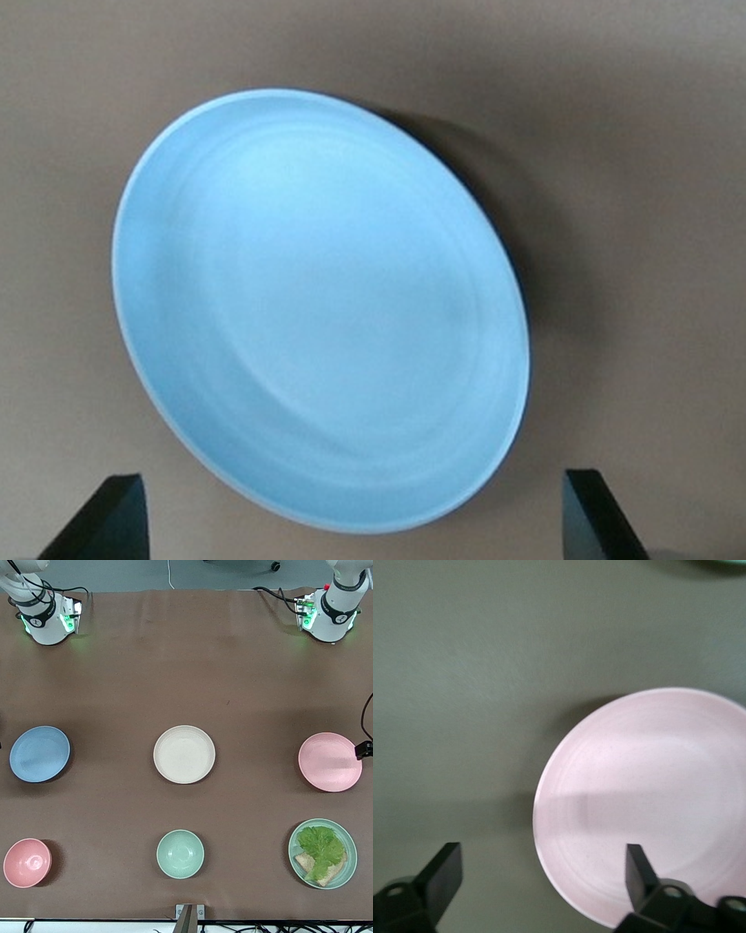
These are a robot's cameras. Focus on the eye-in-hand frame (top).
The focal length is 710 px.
Q1. For a straight-on approach to the blue plate seen at (321, 309), what lateral and vertical repositioning does the gripper need first?
A1. 2.4 centimetres to the left and 0.4 centimetres up should do it.

Q2. How far must I push the gripper forward so the fingertips line up with the blue plate seen at (321, 309)?
A2. Roughly 16.1 centimetres ahead of the tips.

